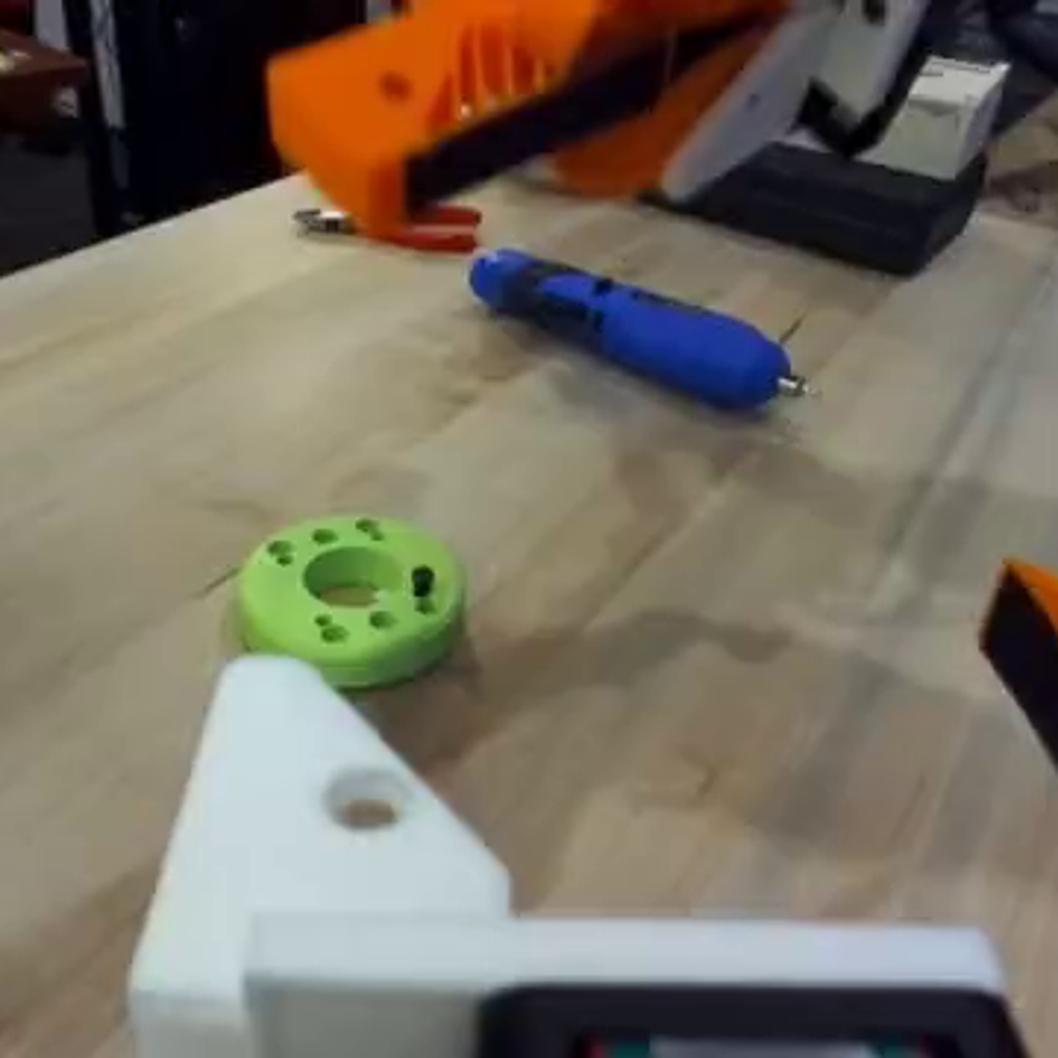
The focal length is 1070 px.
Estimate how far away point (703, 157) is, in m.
0.29
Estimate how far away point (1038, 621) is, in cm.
18.1
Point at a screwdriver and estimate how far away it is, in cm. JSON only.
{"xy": [668, 339], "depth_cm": 58.4}
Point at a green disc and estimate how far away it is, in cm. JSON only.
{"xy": [348, 577], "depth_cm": 43.9}
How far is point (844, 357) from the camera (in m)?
0.65
